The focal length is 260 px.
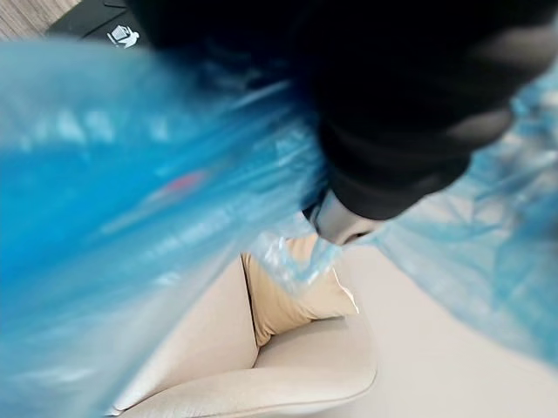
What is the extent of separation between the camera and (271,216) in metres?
0.108

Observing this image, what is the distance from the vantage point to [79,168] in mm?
81

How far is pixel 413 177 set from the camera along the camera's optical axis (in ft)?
0.219

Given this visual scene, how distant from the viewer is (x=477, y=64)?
0.147 ft

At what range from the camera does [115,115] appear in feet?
0.270

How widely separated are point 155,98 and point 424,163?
0.253 ft

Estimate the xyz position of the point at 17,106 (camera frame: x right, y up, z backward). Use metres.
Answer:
(-0.080, 0.033, -0.077)

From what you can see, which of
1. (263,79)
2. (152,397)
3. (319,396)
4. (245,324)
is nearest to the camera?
(263,79)

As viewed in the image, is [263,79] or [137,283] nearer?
[263,79]

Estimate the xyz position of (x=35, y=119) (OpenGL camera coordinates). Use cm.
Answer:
(-7.6, 2.9, -7.8)

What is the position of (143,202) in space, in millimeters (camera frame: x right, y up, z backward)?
(-52, 5, -96)

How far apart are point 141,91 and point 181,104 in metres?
0.013

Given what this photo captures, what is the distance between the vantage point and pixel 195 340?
566mm

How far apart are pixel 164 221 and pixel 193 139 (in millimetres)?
42

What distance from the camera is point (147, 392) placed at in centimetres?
43.9

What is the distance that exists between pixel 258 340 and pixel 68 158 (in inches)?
33.03

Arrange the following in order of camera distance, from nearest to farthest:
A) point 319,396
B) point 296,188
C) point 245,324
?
point 296,188
point 319,396
point 245,324

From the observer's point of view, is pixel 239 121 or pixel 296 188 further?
pixel 296 188

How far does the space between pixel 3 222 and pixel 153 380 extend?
1.619 feet

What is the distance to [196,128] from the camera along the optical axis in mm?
81

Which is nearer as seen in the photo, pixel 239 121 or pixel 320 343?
pixel 239 121

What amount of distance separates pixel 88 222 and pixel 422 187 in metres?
0.103

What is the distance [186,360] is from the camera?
527 mm
